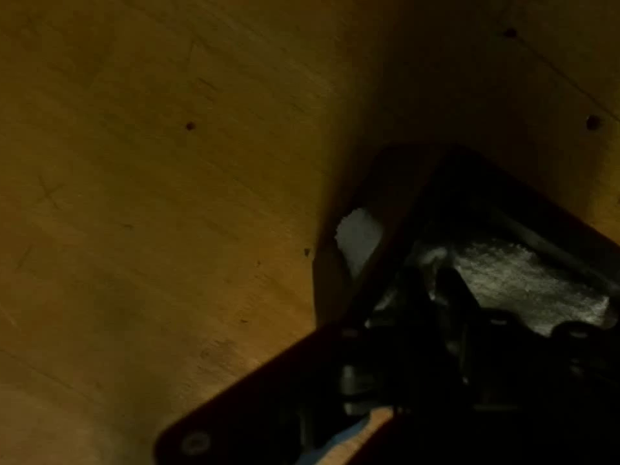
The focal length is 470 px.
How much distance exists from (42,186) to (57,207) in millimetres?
13

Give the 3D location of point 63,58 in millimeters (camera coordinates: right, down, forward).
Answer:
(-126, -89, 253)

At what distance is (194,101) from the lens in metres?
0.26

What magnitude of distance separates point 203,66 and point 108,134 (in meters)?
0.06

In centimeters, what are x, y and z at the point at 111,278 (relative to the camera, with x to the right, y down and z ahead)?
(-11.1, 2.6, 27.4)

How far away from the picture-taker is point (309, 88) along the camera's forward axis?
0.836 ft

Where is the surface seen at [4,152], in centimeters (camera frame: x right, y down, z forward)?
(-16.0, -4.2, 26.2)

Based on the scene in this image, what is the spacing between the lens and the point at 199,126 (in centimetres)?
25.9

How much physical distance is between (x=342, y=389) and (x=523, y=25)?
0.742 feet

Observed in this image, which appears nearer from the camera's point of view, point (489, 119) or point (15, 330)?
point (489, 119)

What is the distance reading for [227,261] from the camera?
0.27 meters

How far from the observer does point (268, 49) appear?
0.25 m

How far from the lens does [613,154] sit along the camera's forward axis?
0.26 metres

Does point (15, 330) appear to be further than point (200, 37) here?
Yes

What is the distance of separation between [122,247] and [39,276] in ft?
0.16

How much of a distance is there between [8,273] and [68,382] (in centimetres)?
7.1

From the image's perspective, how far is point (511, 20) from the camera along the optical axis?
249 millimetres

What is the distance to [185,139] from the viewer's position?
0.853 feet

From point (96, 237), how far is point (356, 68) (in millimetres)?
169

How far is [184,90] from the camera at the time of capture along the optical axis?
25.5cm
